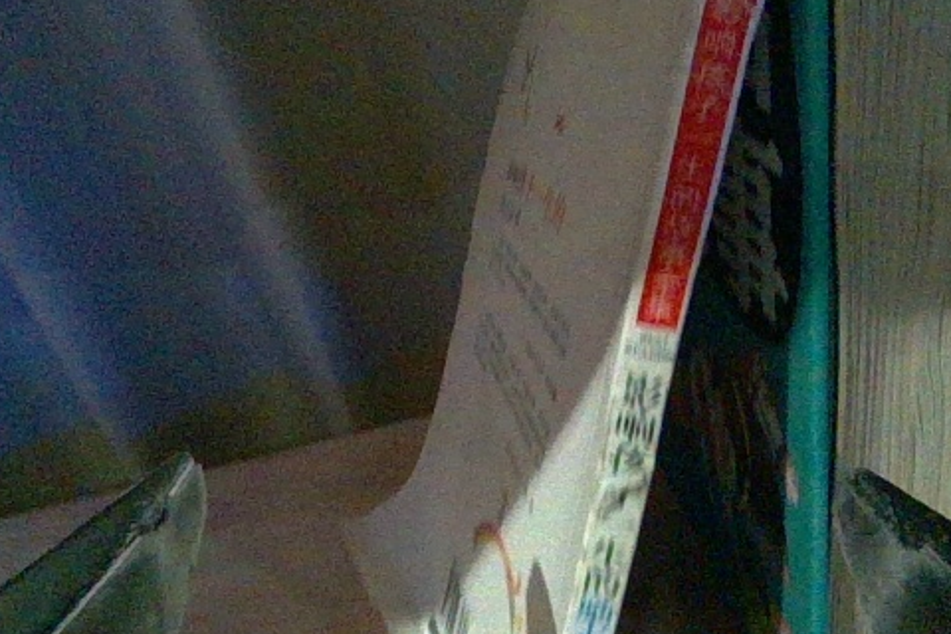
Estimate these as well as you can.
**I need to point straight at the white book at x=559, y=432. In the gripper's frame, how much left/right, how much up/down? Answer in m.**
0.012 m to the right and 0.022 m down

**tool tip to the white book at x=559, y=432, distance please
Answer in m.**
approx. 0.048 m

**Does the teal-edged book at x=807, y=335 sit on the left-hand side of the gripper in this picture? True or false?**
false

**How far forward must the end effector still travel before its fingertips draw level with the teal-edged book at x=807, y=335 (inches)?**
approx. 1.4 in

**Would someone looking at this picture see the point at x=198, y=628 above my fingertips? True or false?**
false

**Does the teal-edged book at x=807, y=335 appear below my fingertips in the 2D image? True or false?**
false

